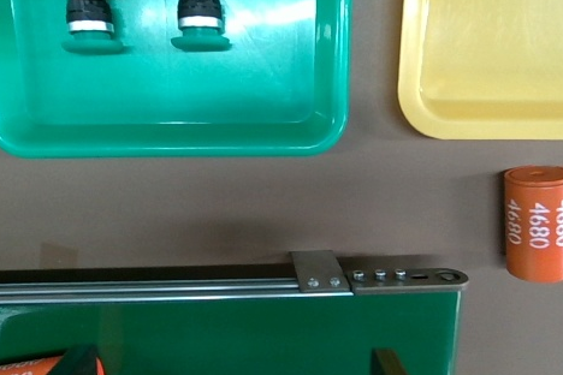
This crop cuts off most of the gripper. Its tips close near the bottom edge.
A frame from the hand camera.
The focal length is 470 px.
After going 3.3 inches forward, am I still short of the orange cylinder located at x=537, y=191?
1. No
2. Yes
2
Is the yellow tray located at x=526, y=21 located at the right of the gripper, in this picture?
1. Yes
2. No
1
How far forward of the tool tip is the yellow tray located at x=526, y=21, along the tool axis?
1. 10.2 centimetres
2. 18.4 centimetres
2
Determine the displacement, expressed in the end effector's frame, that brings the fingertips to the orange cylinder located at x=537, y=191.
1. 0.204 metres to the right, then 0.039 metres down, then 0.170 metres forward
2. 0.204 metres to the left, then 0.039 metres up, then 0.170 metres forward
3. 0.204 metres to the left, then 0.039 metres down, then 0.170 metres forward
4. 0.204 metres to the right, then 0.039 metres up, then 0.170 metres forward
4
